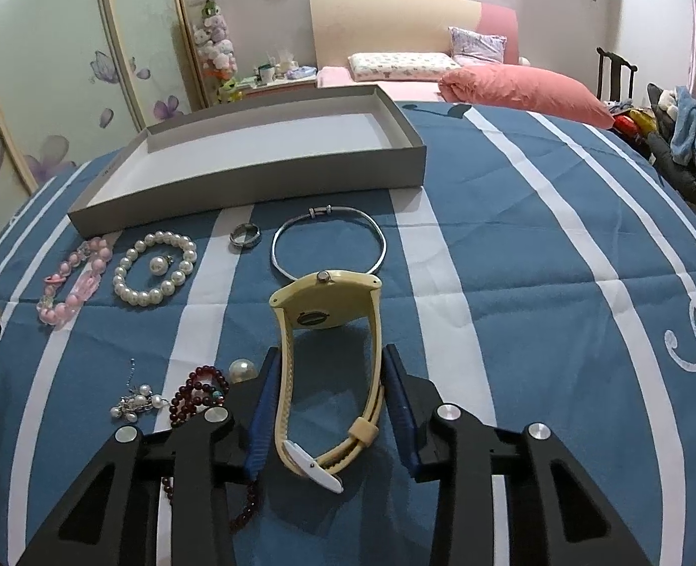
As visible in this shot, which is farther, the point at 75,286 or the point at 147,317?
the point at 75,286

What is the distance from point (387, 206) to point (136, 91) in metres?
1.660

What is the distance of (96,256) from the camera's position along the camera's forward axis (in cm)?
20.4

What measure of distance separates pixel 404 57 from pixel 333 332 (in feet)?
6.569

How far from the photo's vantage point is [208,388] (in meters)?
0.129

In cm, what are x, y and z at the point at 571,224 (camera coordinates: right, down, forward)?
(17.5, -4.4, 19.2)

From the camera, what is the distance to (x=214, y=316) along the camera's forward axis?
159 mm

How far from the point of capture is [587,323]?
138 mm

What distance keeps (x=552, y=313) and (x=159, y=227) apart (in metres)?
0.284

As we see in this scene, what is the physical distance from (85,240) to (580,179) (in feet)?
1.648

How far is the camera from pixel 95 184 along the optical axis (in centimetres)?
23.9

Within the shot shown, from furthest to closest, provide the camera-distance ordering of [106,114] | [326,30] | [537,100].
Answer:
1. [326,30]
2. [106,114]
3. [537,100]

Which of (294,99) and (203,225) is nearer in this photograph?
(203,225)

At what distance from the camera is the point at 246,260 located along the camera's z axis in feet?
0.607

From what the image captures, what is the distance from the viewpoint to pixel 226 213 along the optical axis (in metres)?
0.220

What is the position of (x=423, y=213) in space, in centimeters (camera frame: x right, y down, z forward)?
(5.2, -4.7, 20.5)

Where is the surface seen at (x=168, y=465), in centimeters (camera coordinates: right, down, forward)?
(-4.5, 4.7, 5.9)

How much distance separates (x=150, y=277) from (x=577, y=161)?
43.5cm

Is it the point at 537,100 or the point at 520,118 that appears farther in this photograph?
the point at 537,100

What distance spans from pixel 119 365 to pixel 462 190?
26.4 cm

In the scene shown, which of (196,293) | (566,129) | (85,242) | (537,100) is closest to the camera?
(196,293)

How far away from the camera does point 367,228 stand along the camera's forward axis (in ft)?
0.647

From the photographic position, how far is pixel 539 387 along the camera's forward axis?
4.72 inches
